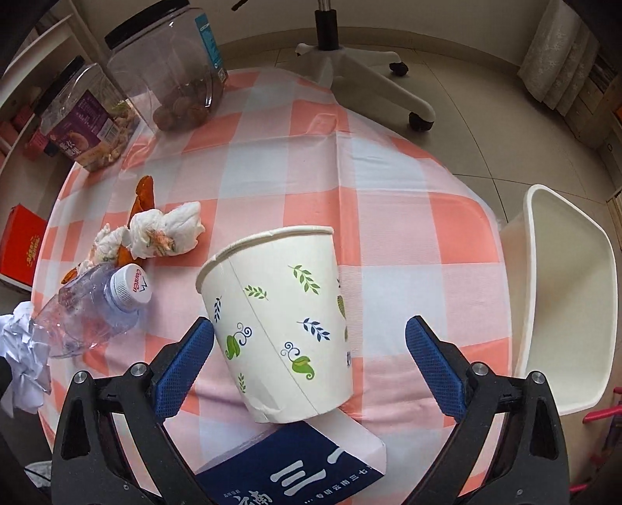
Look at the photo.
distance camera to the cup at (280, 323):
3.6 inches
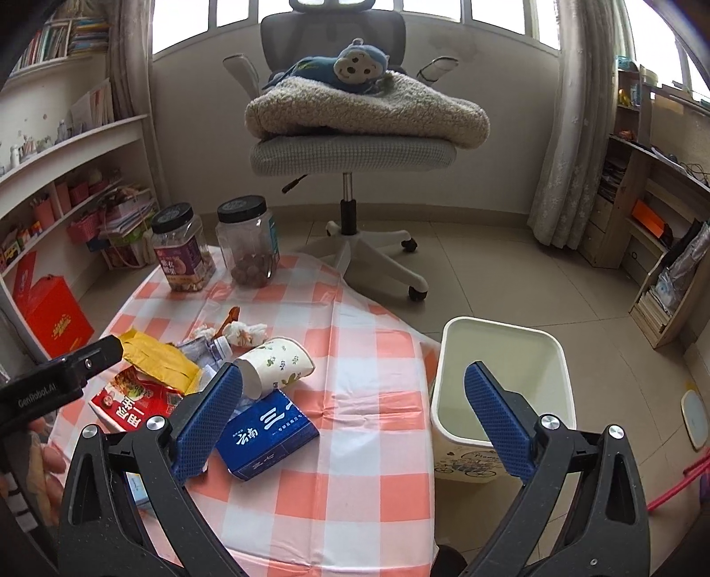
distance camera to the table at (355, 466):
10.3 inches
